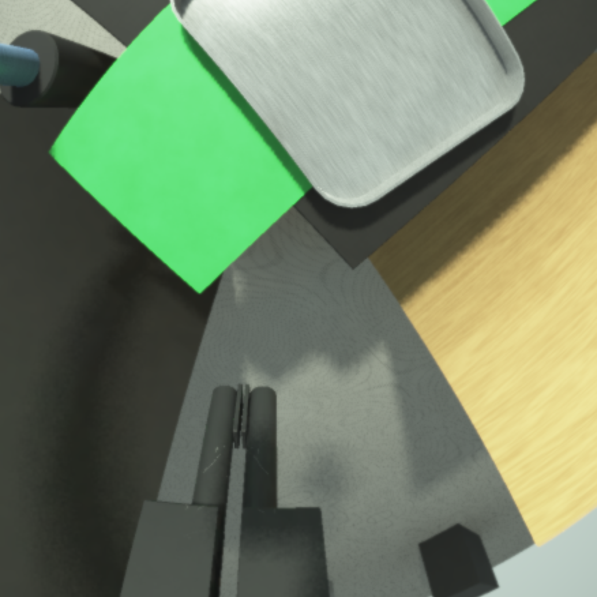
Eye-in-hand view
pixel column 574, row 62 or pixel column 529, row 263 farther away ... Pixel column 529, row 263.
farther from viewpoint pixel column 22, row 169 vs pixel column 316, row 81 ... Pixel column 22, row 169.
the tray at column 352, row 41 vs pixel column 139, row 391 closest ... The tray at column 352, row 41.
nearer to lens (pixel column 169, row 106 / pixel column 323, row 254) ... Pixel column 169, row 106.
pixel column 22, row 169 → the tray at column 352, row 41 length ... 63.2 cm.
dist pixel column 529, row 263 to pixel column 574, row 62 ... 40.1 cm.
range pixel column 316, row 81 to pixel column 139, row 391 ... 45.4 cm.
